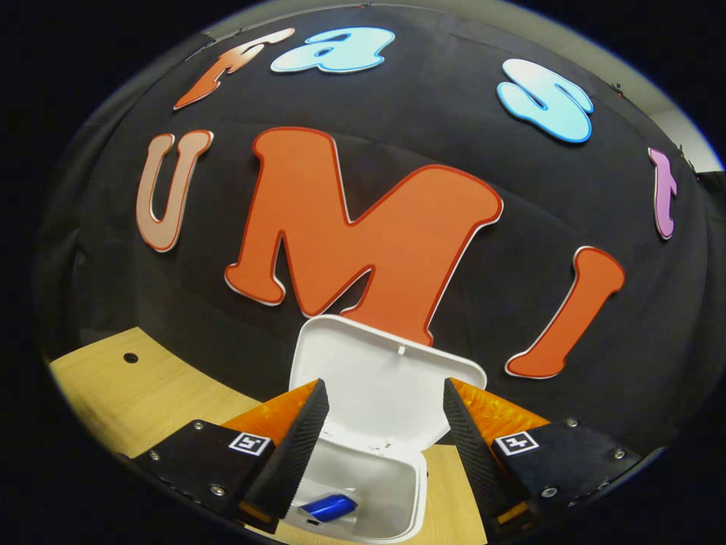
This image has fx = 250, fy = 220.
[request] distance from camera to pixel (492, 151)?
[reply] Depth: 240 millimetres.
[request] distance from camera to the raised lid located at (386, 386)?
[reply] Depth: 199 millimetres.
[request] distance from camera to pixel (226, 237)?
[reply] Depth: 323 millimetres.
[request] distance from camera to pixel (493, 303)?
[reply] Depth: 294 millimetres.
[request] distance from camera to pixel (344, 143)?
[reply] Depth: 264 millimetres.
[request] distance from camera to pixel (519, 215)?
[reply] Depth: 256 millimetres.
